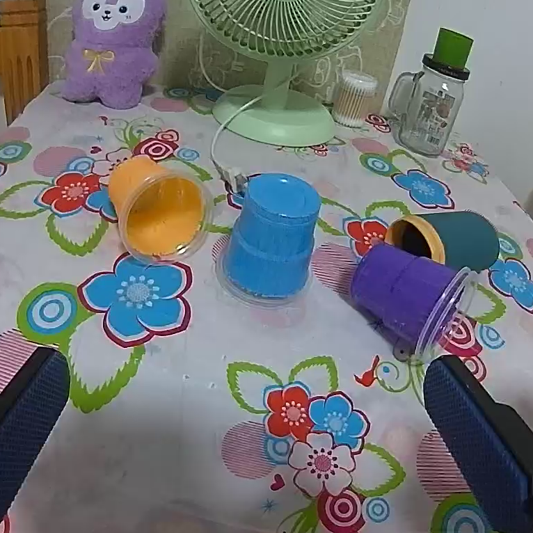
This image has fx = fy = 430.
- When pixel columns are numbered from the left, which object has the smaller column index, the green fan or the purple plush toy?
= the purple plush toy
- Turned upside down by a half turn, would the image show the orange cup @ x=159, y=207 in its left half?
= no
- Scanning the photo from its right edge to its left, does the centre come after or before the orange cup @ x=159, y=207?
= before
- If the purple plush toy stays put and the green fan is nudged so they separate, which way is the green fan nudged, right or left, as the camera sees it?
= right
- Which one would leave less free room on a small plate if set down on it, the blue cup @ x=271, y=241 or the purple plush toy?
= the purple plush toy
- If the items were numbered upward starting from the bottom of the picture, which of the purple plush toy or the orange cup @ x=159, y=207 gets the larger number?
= the purple plush toy
